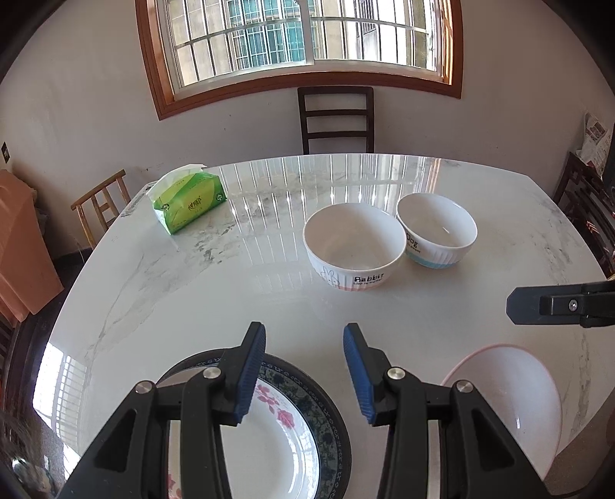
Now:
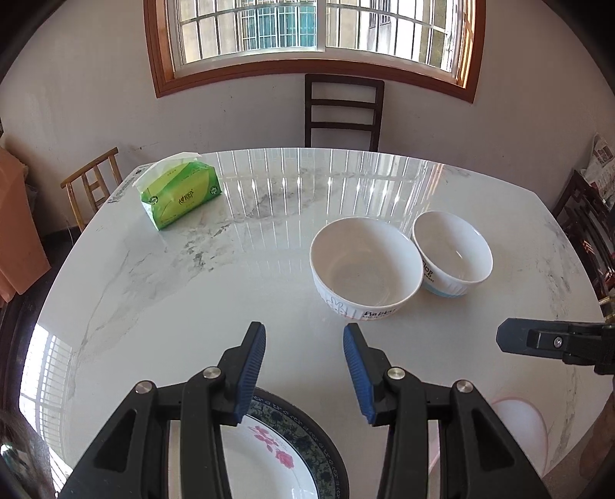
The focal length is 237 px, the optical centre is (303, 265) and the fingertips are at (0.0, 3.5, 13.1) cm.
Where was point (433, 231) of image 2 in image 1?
[418, 211]
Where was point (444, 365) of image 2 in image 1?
[442, 331]
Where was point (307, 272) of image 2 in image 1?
[306, 257]
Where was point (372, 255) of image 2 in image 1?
[362, 235]
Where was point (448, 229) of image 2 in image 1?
[432, 207]
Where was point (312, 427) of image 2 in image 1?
[312, 386]
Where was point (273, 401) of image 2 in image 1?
[275, 364]
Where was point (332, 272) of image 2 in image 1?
[326, 252]
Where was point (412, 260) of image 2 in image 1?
[395, 231]
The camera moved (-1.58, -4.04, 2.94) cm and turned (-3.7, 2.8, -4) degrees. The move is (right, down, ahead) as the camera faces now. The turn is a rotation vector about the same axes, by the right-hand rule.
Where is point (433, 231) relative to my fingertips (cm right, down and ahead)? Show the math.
In image 1: (418, 211)
Lens distortion: significant, but it mostly cancels in the depth
With the camera's turn undone = (418, 211) rotated by (3.7, -2.8, 4) degrees = (410, 204)
Disparity in y = 204 - 231 = -27 px
Pixels from centre = 204 - 265 = -61 px
Depth = (focal length × move down - pixels from centre × move ahead) / disparity = (237 × (-4.04) - (-61) × 2.94) / (-27) = (-957.48 - (-179.34)) / (-27) = -778.14 / (-27) = 28.8 cm
Right of the camera ≈ 17.9 cm
Down from the camera ≈ -4.7 cm
From the fingertips = (right, down, depth) - fingertips = (17.9, -4.7, 28.8) - (0.0, 3.5, 13.1) = (17.9, -8.2, 15.7) cm
Between the fingers? no
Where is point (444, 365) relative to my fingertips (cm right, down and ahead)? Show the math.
In image 1: (442, 331)
Lens distortion: too large to triangulate
Depth ≈ 20.9 cm
Right of the camera ≈ 15.6 cm
Down from the camera ≈ 11.0 cm
From the fingertips = (right, down, depth) - fingertips = (15.6, 11.0, 20.9) - (0.0, 3.5, 13.1) = (15.6, 7.5, 7.8) cm
Between the fingers? no
